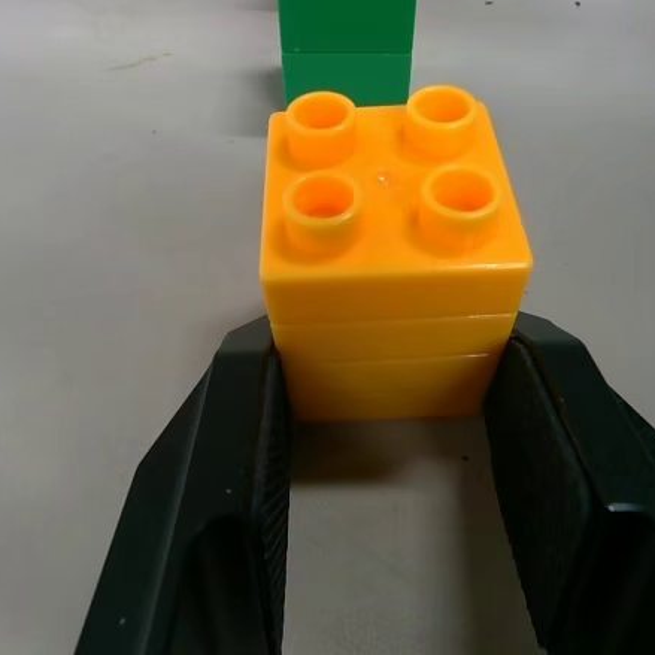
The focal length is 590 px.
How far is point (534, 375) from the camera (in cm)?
7.6
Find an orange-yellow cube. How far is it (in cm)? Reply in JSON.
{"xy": [390, 236], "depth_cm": 7.5}
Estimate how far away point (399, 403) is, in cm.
9.5
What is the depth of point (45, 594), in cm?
8.2
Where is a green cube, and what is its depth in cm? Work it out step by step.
Position in the image: (348, 12)
Endpoints: (279, 22), (414, 22)
Apparent span = 414 - 279 = 135 px
Actual span ≈ 3.0 cm
Depth = focal length · actual span / apparent span = 590 · 3.0 / 135 = 13.1 cm
